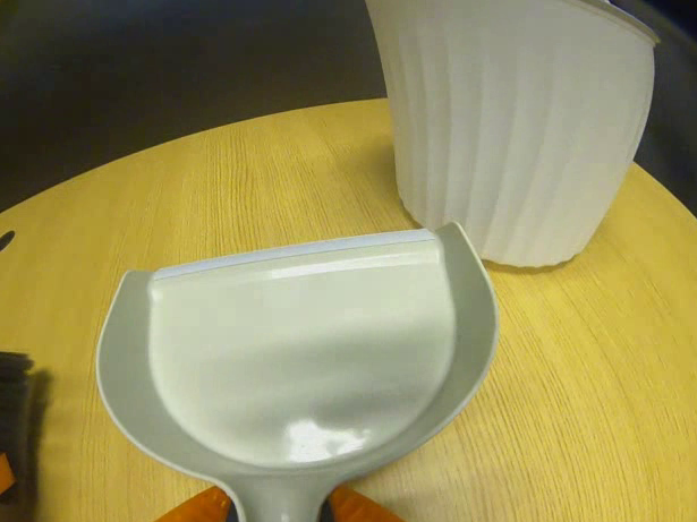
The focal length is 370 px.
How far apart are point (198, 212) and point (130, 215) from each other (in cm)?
8.1

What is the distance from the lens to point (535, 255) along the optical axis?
0.237 metres

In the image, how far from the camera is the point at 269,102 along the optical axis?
0.468 metres

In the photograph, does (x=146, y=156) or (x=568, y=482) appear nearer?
(x=568, y=482)

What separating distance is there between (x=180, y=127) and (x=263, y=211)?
0.270m

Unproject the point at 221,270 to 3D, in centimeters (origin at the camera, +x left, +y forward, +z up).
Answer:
(6.8, 19.6, -0.4)

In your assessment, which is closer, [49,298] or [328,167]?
[49,298]

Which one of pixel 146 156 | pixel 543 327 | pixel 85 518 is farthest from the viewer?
pixel 146 156

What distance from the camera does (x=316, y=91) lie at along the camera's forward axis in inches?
18.54

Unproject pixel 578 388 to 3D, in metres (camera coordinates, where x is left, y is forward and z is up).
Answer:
(-0.145, 0.184, -0.073)

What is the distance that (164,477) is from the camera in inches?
5.81

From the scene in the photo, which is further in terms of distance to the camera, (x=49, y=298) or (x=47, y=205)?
(x=47, y=205)

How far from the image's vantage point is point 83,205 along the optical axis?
0.366 metres

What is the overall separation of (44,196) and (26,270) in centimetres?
20.6

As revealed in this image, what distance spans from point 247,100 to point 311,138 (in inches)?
5.39

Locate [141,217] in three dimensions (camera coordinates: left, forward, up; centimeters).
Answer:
(19.5, 32.4, 5.8)

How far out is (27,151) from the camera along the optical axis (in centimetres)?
37.9

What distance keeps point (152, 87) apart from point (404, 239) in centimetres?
42.1

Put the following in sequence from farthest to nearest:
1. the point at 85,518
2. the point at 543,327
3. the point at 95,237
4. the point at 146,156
the point at 146,156 → the point at 95,237 → the point at 543,327 → the point at 85,518

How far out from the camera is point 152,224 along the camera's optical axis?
312mm

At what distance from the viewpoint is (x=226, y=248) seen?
0.910 feet

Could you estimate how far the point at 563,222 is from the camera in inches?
8.32

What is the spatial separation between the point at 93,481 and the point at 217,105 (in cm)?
50.0
